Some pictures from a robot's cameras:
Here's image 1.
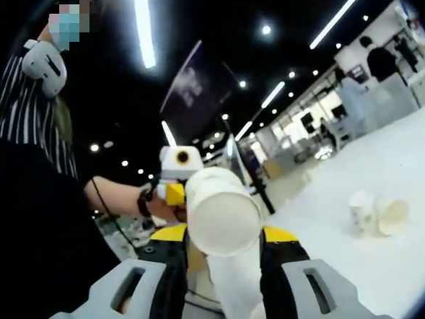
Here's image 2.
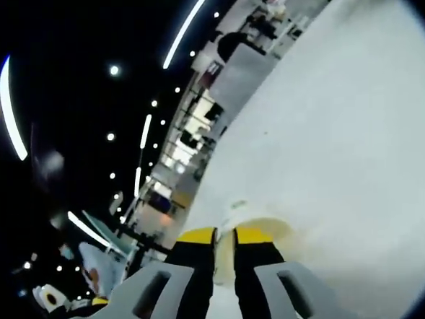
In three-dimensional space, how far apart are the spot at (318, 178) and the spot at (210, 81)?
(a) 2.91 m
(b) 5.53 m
a
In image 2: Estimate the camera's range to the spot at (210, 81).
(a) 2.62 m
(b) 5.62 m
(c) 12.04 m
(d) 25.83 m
a
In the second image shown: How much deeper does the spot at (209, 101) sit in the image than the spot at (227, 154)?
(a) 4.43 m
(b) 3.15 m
a
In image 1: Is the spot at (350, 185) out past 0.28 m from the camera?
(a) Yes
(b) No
a
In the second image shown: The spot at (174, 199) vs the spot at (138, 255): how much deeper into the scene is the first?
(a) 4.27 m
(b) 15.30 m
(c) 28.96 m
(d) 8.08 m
a
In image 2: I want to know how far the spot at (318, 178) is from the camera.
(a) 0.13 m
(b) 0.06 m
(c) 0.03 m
a
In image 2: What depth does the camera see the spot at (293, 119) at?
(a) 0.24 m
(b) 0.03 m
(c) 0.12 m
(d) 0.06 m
a
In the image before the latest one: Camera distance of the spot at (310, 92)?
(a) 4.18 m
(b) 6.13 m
a
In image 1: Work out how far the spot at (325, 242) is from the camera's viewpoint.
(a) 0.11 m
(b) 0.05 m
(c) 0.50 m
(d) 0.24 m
d
